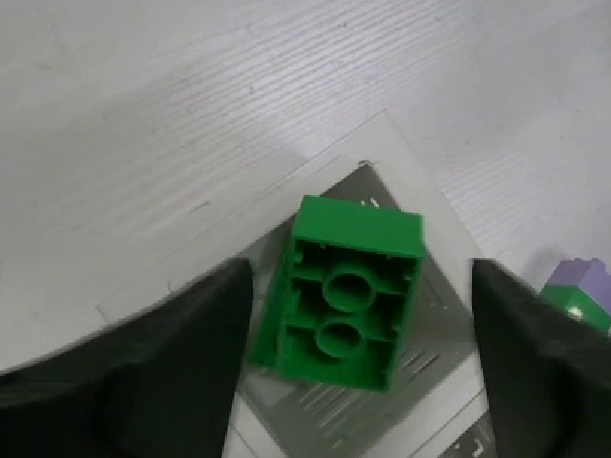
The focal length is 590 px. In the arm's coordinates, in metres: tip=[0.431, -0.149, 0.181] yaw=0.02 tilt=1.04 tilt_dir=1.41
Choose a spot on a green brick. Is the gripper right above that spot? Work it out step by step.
Green brick: at (571, 296)
Spot straight below the gripper: (355, 270)
Error right in the picture ≈ 0.158 m
Error up in the picture ≈ -0.012 m
Picture right, in the arm's axes = (cos(yaw), sin(yaw)) = (cos(0.02), sin(0.02)) = (1.000, 0.020)
Picture up, in the arm's axes = (-sin(yaw), cos(yaw)) = (-0.020, 1.000)
Move = error right × picture right + error up × picture up = 0.158 × (1.000, 0.020) + (-0.012) × (-0.020, 1.000) = (0.158, -0.009) m
New position = tip + move = (0.431, -0.149) + (0.158, -0.009) = (0.589, -0.158) m
Distance to move = √(0.158² + (-0.009)²) = 0.158 m
Lined up (within 0.02 m)? 0.158 ≥ 0.02, so no
